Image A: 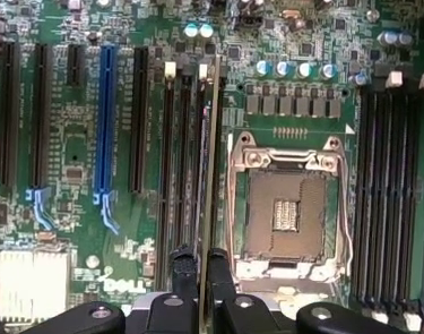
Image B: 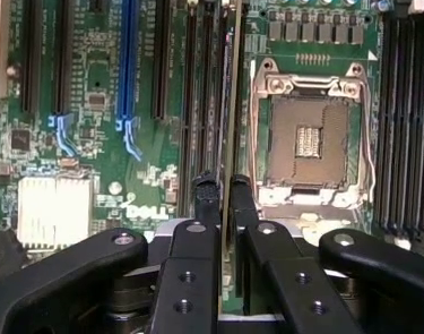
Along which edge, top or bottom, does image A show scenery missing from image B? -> Top
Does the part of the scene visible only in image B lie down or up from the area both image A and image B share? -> Down
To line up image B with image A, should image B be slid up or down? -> Down
